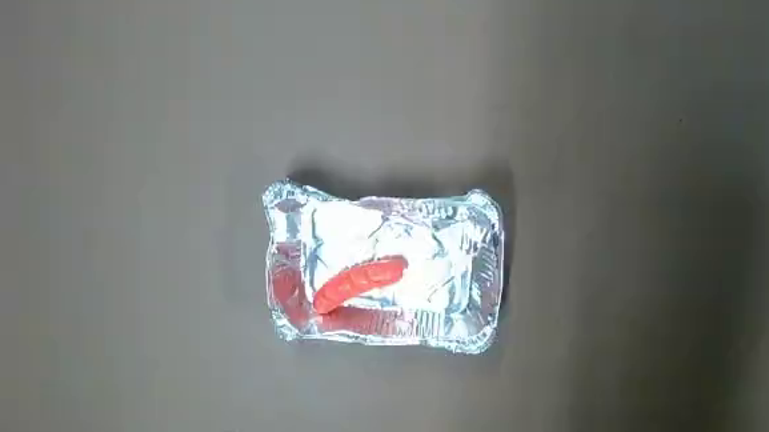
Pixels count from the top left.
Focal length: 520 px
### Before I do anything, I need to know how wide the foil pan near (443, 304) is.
roughly 144 mm

